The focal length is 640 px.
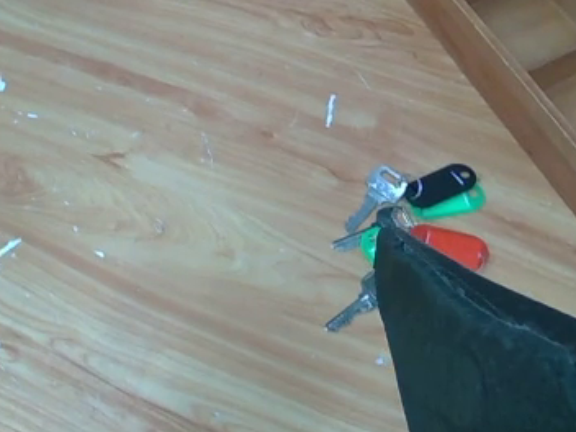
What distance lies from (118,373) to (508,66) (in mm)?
306

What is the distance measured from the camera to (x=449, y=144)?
44.0 centimetres

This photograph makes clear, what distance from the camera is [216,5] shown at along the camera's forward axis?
19.10 inches

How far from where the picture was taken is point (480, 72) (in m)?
0.439

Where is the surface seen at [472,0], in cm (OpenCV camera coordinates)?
(13.3, -15.6, 46.7)

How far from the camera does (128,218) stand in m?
0.425

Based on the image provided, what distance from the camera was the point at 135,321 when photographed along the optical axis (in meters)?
0.401

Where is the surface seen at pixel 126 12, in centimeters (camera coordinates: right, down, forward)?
(-12.8, -16.2, 48.5)

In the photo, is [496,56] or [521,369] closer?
[521,369]

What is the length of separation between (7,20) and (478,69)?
0.364 metres

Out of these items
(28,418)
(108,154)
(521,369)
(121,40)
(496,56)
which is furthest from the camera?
(121,40)

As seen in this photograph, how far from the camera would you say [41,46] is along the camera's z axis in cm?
47.6

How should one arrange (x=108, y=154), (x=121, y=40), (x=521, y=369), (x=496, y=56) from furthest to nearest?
(x=121, y=40), (x=108, y=154), (x=496, y=56), (x=521, y=369)

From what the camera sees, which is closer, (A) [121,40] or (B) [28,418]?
(B) [28,418]

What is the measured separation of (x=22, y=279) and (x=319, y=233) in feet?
0.654

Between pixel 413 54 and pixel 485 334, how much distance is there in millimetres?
397

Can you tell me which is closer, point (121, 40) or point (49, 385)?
point (49, 385)

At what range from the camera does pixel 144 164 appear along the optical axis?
439mm

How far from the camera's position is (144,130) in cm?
44.8

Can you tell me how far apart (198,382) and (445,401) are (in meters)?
0.294

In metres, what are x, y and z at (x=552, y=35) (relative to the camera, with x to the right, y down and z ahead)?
(0.185, -0.128, 0.462)

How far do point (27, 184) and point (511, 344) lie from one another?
40.8 centimetres

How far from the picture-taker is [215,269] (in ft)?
1.352
